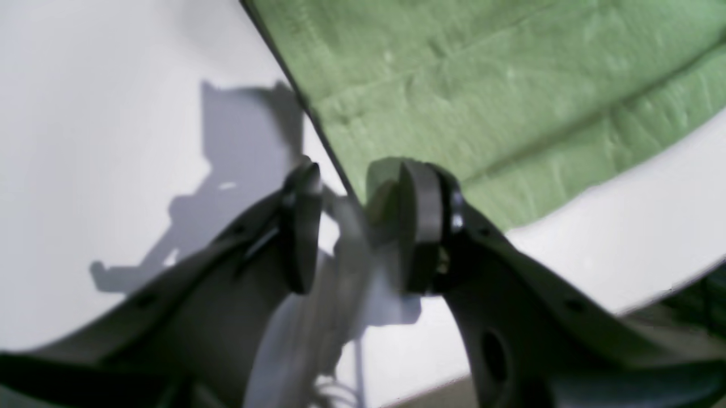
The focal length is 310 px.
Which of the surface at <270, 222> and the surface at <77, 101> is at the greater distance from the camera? Probably the surface at <77, 101>.
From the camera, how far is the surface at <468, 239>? 81 millimetres or so.
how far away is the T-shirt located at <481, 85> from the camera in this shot 141 millimetres from the camera.
